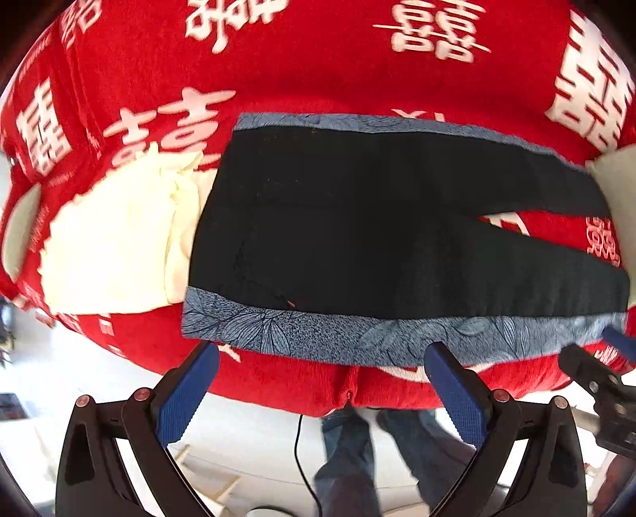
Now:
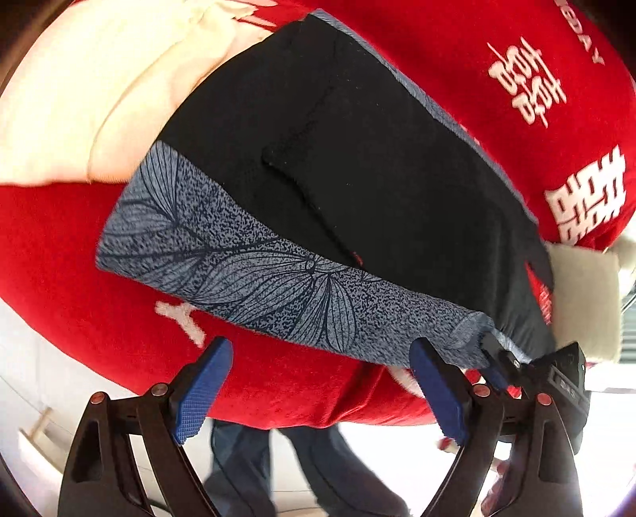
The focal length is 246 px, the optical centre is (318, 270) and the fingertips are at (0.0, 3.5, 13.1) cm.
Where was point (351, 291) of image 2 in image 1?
[282, 326]
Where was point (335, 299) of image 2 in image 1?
[274, 332]
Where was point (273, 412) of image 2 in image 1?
[294, 397]
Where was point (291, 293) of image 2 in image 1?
[254, 332]
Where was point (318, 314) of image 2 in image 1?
[268, 339]
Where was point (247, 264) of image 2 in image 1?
[235, 323]
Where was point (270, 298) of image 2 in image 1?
[246, 336]
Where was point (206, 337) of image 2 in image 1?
[239, 357]
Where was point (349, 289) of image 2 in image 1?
[281, 325]
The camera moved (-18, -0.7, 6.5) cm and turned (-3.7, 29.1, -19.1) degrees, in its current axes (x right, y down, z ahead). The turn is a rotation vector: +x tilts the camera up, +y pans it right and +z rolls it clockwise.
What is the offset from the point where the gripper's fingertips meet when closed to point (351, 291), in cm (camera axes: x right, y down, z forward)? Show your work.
Match in image 1: (282, 326)
Lens distortion: small
With the camera's turn undone = (282, 326) rotated by (3.7, -29.1, 19.1) degrees = (114, 279)
Parallax in x = 114 - 351 = -237 px
Pixels from centre = 114 - 318 = -204 px
Depth = (focal length · move right - pixels from centre · move ahead) / parallax = (246 · (-18) - (-204) · 6.5) / (-237) = (-4428 - (-1326)) / (-237) = -3102 / (-237) = 13.1 cm
Right of the camera = (x - centre x) · depth / focal length = (351 - 318) · 13.1 / 246 = 1.8 cm
Down from the camera = (y - centre y) · depth / focal length = (291 - 270) · 13.1 / 246 = 1.1 cm
From the fingertips = (right, down, depth) - fingertips = (1.8, 1.1, 13.1) - (0.0, 3.5, 13.1) = (1.8, -2.4, 0.0) cm
Between the fingers? no
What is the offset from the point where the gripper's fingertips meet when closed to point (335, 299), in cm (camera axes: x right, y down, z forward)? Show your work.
Match in image 1: (274, 332)
Lens distortion: small
With the camera's turn undone = (274, 332) rotated by (3.7, -29.1, 19.1) degrees = (99, 283)
Parallax in x = 99 - 335 = -236 px
Pixels from centre = 99 - 318 = -219 px
Depth = (focal length · move right - pixels from centre · move ahead) / parallax = (246 · (-18) - (-219) · 6.5) / (-236) = (-4428 - (-1423.5)) / (-236) = -3004.5 / (-236) = 12.7 cm
Right of the camera = (x - centre x) · depth / focal length = (335 - 318) · 12.7 / 246 = 0.9 cm
Down from the camera = (y - centre y) · depth / focal length = (299 - 270) · 12.7 / 246 = 1.5 cm
From the fingertips = (right, down, depth) - fingertips = (0.9, 1.5, 12.7) - (0.0, 3.5, 13.1) = (0.9, -2.0, -0.4) cm
Between the fingers? no
